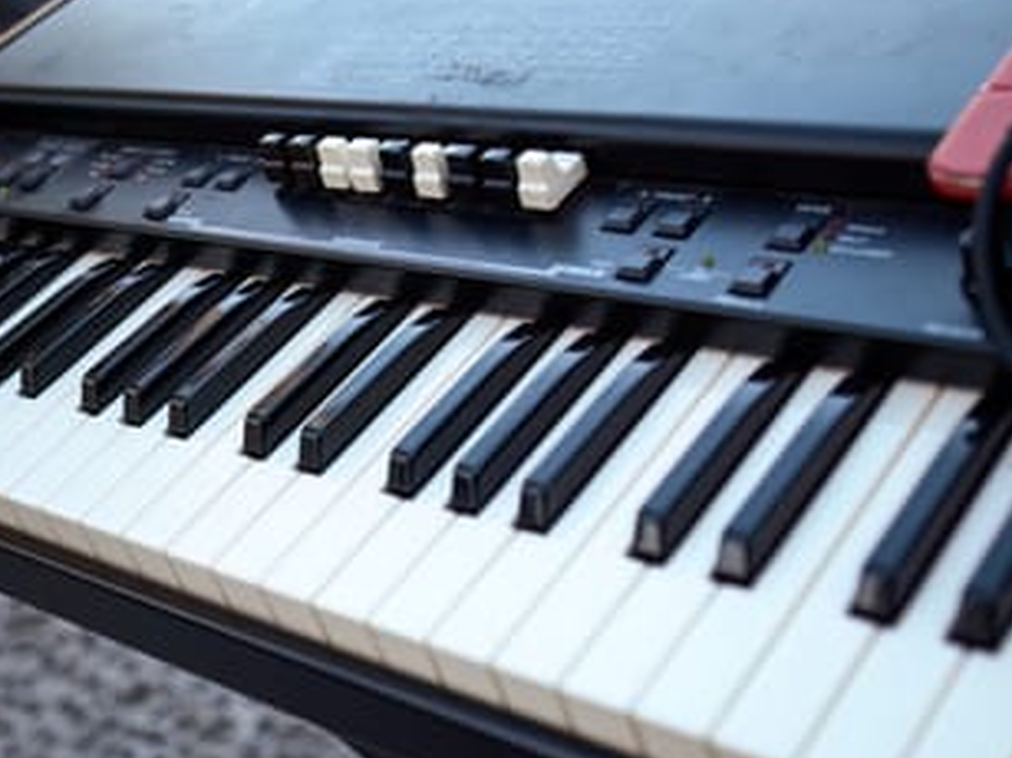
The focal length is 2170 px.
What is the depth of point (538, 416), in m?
0.626
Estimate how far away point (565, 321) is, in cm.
65.6
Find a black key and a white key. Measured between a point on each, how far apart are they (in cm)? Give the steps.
Black key: pixel (934, 509), depth ≈ 55.0 cm
White key: pixel (1003, 693), depth ≈ 51.7 cm
Offset across the image ≈ 4.4 cm
Depth offset = 55.0 − 51.7 = 3.3 cm
Straight-line distance = √(offset across the image² + depth offset²) = √(4.4² + 3.3²) = 5.5 cm
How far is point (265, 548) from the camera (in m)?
0.629
